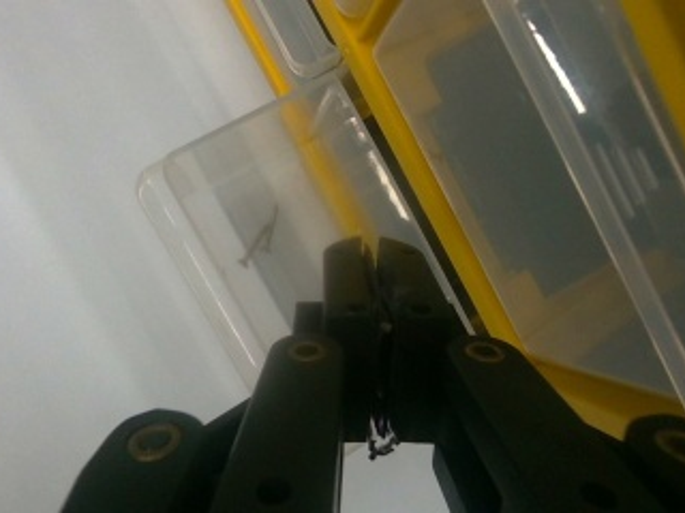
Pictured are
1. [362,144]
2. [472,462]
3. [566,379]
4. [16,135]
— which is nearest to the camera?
[472,462]

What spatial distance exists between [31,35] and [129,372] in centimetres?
18.5

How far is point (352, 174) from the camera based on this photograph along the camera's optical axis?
22.1 centimetres

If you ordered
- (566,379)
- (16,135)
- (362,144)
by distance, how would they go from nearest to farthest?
(566,379) → (362,144) → (16,135)

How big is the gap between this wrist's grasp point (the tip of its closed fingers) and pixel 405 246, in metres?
0.018

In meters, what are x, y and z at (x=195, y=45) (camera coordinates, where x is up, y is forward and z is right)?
(0.116, 0.251, -0.081)

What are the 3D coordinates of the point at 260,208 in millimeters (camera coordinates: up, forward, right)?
(27, 255, -46)

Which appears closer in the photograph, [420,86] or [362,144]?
[420,86]

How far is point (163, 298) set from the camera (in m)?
0.247

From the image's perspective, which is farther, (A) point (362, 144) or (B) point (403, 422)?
(A) point (362, 144)

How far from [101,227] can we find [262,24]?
134 millimetres

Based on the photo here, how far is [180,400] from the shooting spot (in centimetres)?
24.9

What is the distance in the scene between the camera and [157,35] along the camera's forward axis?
0.246 metres

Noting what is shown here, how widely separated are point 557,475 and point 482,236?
107 millimetres

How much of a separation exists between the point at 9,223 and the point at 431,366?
0.242 meters

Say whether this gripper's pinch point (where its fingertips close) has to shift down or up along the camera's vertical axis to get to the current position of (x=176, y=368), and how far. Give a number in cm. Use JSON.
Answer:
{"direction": "down", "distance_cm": 5.3}

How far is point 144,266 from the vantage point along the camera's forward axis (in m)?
0.245

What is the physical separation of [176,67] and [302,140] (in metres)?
0.082

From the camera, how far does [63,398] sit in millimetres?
236

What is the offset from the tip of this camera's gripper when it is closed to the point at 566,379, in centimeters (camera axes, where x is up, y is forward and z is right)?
(-2.8, 2.5, 6.1)

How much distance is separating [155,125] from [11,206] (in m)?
0.084

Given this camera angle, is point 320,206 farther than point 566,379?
Yes

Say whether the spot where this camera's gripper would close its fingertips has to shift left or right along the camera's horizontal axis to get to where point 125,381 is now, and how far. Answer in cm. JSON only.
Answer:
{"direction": "left", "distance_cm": 12.0}

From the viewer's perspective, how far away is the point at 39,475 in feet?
0.768

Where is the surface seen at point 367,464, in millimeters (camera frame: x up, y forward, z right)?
(-122, 270, 14)

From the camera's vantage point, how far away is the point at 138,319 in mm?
244

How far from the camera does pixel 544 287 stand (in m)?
0.157
